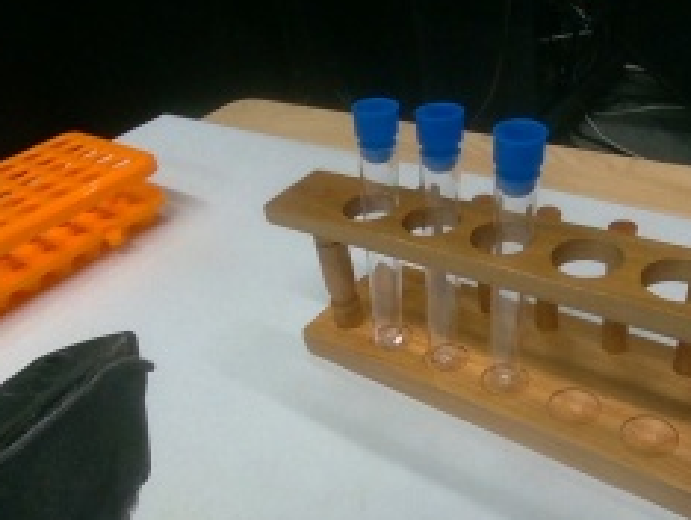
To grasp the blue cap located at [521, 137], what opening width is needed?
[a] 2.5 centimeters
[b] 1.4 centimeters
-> b
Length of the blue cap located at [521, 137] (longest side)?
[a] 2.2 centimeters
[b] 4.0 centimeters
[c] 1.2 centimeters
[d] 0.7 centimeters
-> a
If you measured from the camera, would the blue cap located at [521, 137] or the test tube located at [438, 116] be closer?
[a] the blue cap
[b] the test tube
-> a
